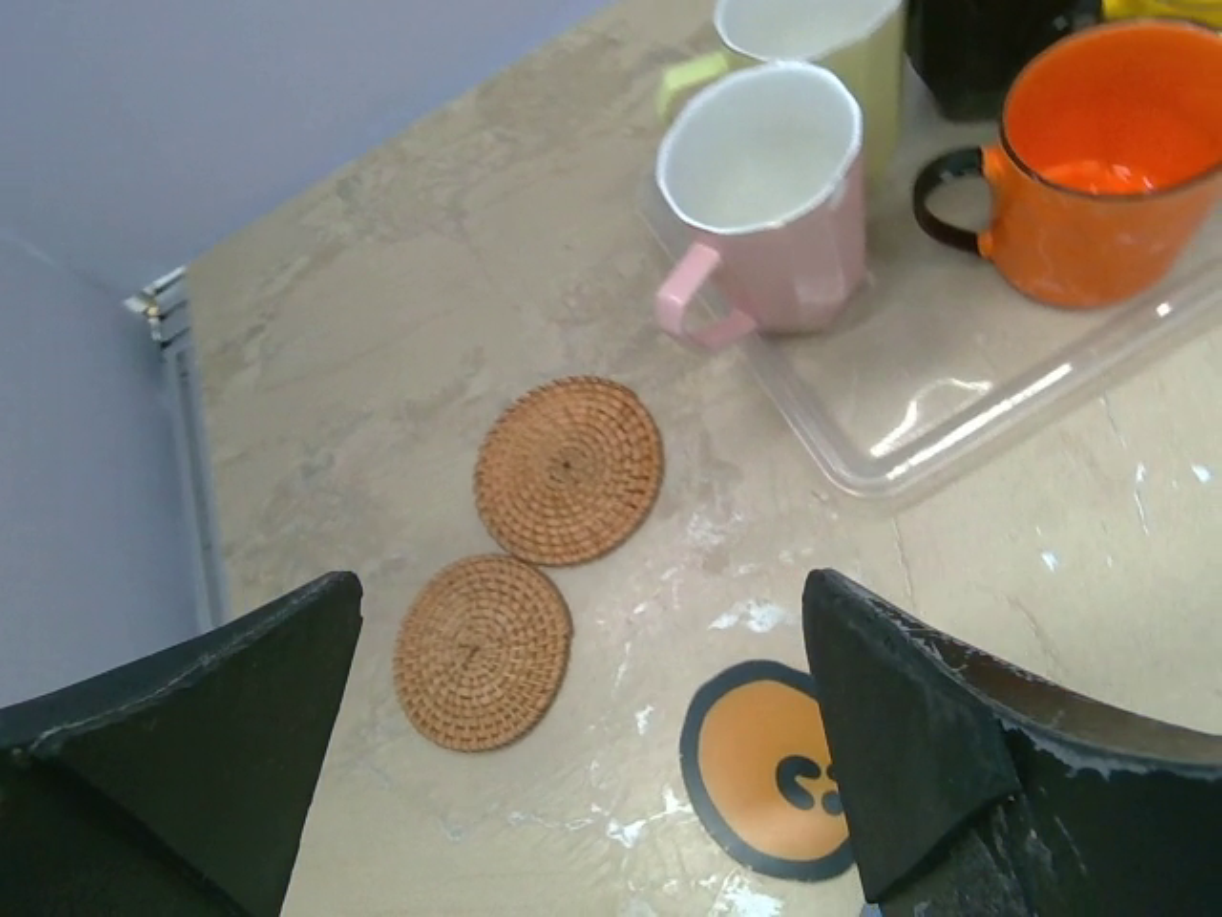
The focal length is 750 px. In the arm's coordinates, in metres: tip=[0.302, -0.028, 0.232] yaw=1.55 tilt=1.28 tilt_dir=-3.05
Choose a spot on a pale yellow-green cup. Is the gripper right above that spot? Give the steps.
Pale yellow-green cup: at (846, 37)
Where the gripper would land: (760, 709)
Gap right in the picture ≈ 0.078 m
Gap up in the picture ≈ 0.274 m
Picture right, in the arm's axes = (cos(yaw), sin(yaw)) = (cos(1.55), sin(1.55)) = (0.021, 1.000)
Picture up, in the arm's axes = (-sin(yaw), cos(yaw)) = (-1.000, 0.021)
Move = gap right * picture right + gap up * picture up = 0.078 * (0.021, 1.000) + 0.274 * (-1.000, 0.021) = (-0.272, 0.084) m
Goal = tip + move = (0.302, -0.028) + (-0.272, 0.084) = (0.030, 0.056) m
Length of the move = sqrt((-0.272)^2 + 0.084^2) = 0.285 m
Lined up (within 0.02 m)? 0.285 >= 0.02, so no
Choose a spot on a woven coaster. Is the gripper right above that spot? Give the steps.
Woven coaster: at (569, 459)
Where the gripper would land: (760, 709)
Gap right in the picture ≈ -0.092 m
Gap up in the picture ≈ 0.132 m
Picture right, in the arm's axes = (cos(yaw), sin(yaw)) = (cos(1.55), sin(1.55)) = (0.021, 1.000)
Picture up, in the arm's axes = (-sin(yaw), cos(yaw)) = (-1.000, 0.021)
Move = gap right * picture right + gap up * picture up = -0.092 * (0.021, 1.000) + 0.132 * (-1.000, 0.021) = (-0.134, -0.089) m
Goal = tip + move = (0.302, -0.028) + (-0.134, -0.089) = (0.168, -0.117) m
Length of the move = sqrt((-0.134)^2 + (-0.089)^2) = 0.161 m
Lined up (within 0.02 m)? 0.161 >= 0.02, so no
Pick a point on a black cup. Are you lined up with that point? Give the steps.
Black cup: at (969, 46)
Where the gripper would land: (760, 709)
Gap right in the picture ≈ 0.137 m
Gap up in the picture ≈ 0.298 m
Picture right, in the arm's axes = (cos(yaw), sin(yaw)) = (cos(1.55), sin(1.55)) = (0.021, 1.000)
Picture up, in the arm's axes = (-sin(yaw), cos(yaw)) = (-1.000, 0.021)
Move = gap right * picture right + gap up * picture up = 0.137 * (0.021, 1.000) + 0.298 * (-1.000, 0.021) = (-0.295, 0.143) m
Goal = tip + move = (0.302, -0.028) + (-0.295, 0.143) = (0.007, 0.115) m
Length of the move = sqrt((-0.295)^2 + 0.143^2) = 0.328 m
Lined up (within 0.02 m)? 0.328 >= 0.02, so no
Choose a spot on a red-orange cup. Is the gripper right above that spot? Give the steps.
Red-orange cup: at (1100, 172)
Where the gripper would land: (760, 709)
Gap right in the picture ≈ 0.187 m
Gap up in the picture ≈ 0.237 m
Picture right, in the arm's axes = (cos(yaw), sin(yaw)) = (cos(1.55), sin(1.55)) = (0.021, 1.000)
Picture up, in the arm's axes = (-sin(yaw), cos(yaw)) = (-1.000, 0.021)
Move = gap right * picture right + gap up * picture up = 0.187 * (0.021, 1.000) + 0.237 * (-1.000, 0.021) = (-0.233, 0.192) m
Goal = tip + move = (0.302, -0.028) + (-0.233, 0.192) = (0.069, 0.164) m
Length of the move = sqrt((-0.233)^2 + 0.192^2) = 0.302 m
Lined up (within 0.02 m)? 0.302 >= 0.02, so no
